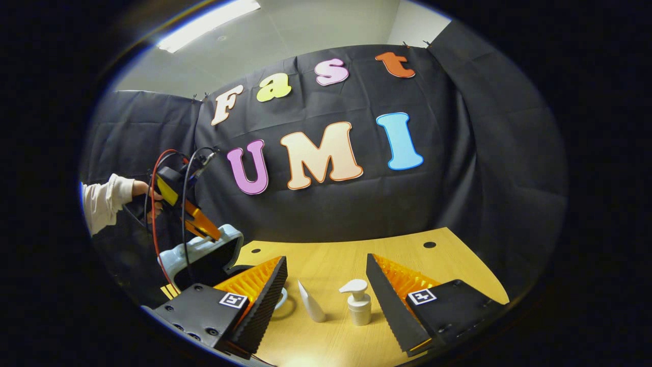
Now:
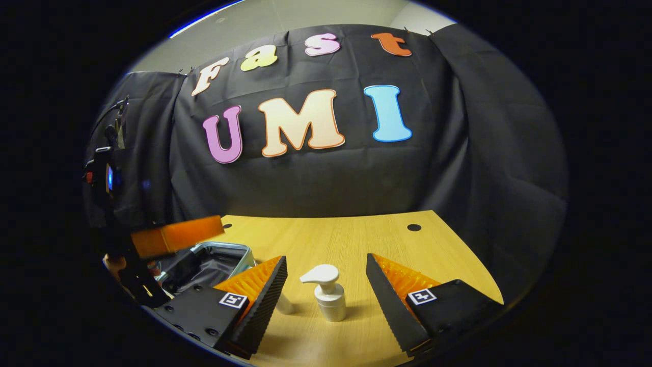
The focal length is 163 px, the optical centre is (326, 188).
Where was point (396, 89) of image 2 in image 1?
[405, 116]
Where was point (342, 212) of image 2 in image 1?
[364, 236]
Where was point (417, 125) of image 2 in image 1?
[428, 149]
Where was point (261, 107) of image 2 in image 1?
[282, 141]
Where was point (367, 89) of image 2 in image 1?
[379, 119]
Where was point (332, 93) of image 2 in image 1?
[347, 125]
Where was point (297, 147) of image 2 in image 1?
[320, 180]
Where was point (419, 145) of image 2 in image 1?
[430, 169]
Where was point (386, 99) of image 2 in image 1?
[397, 127]
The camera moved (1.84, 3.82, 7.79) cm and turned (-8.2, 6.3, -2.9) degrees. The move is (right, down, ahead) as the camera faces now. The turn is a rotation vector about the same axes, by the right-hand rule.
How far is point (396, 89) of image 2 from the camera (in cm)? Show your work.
Match in image 1: (405, 116)
Lens distortion: too large to triangulate
Depth by eye ~ 59.5 cm
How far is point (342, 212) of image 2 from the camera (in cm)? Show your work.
Match in image 1: (364, 236)
Lens distortion: too large to triangulate
Depth by eye ~ 76.1 cm
